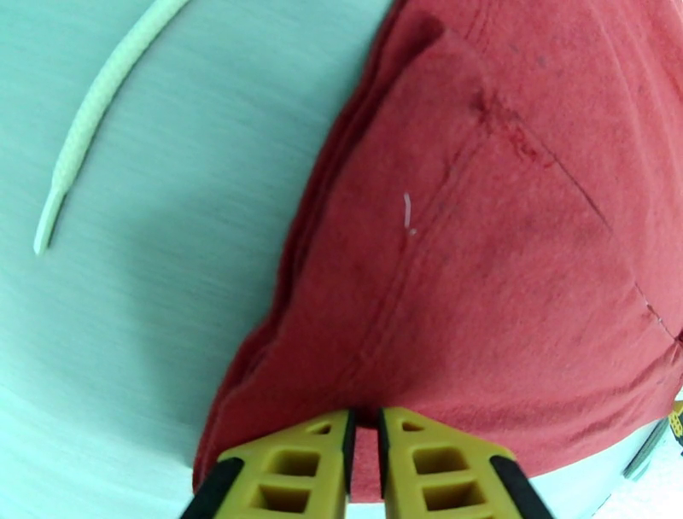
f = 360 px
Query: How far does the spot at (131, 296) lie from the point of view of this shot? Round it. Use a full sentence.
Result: The spot at (131, 296) lies at roughly 6 cm from the camera.
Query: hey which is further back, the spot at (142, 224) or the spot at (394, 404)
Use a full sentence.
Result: Between the spot at (394, 404) and the spot at (142, 224), the one that lies farther from the camera is the spot at (394, 404).
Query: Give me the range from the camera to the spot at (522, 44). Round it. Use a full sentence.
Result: The distance from the camera to the spot at (522, 44) is 8 cm.
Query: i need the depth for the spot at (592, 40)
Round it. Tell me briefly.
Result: The depth of the spot at (592, 40) is 9 cm.
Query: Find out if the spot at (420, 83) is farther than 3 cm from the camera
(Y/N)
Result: Y.
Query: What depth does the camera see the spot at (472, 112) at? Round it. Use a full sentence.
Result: The spot at (472, 112) lies at roughly 8 cm from the camera.
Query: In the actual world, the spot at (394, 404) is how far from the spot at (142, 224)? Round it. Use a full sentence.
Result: The direct distance between the spot at (394, 404) and the spot at (142, 224) works out to 8 cm.
